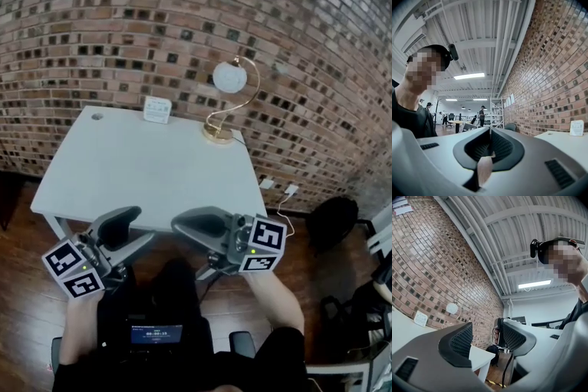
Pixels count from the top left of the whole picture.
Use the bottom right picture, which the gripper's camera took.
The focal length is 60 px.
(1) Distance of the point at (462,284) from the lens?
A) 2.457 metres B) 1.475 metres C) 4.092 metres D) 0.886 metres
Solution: D) 0.886 metres
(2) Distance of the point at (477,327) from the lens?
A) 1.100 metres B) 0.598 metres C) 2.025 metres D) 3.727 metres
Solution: A) 1.100 metres
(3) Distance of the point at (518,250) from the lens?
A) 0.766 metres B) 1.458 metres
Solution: B) 1.458 metres
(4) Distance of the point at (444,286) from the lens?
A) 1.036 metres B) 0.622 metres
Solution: B) 0.622 metres
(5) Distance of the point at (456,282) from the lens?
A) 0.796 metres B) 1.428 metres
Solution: A) 0.796 metres
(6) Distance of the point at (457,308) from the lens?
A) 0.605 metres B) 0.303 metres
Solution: A) 0.605 metres
